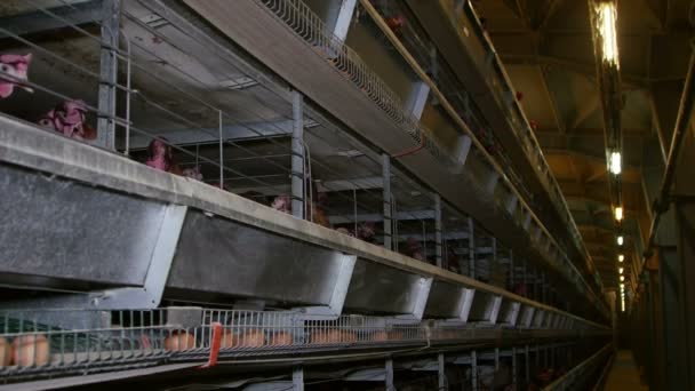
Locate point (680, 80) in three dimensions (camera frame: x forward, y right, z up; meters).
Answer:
(10.80, 5.07, 1.75)

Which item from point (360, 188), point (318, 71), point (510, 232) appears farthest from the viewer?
point (510, 232)

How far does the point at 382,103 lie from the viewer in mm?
3867

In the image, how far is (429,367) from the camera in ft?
21.1

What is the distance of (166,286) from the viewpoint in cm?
223

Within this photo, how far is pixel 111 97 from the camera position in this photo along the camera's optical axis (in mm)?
2111

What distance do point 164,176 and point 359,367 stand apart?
3032mm

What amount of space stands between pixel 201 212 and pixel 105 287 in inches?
14.4

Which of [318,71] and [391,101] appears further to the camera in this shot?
[391,101]

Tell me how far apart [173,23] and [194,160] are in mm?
2444

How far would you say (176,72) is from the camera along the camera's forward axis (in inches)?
133

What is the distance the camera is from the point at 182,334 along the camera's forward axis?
2.13m

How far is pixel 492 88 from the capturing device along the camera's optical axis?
290 inches

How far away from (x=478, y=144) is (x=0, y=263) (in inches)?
207

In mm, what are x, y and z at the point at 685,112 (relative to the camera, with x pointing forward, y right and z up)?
(6090, 2900, 712)

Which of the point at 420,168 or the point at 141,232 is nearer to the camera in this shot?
the point at 141,232

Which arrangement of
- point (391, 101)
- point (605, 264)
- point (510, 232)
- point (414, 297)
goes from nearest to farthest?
point (391, 101), point (414, 297), point (510, 232), point (605, 264)

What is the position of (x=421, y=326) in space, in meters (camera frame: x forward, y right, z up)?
(4.82, 0.50, -0.89)

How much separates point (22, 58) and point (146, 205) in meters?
0.65

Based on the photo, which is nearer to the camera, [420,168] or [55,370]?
[55,370]

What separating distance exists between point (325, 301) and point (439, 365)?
2999mm

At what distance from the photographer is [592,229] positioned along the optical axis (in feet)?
89.6

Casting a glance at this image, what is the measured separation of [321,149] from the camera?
481 centimetres
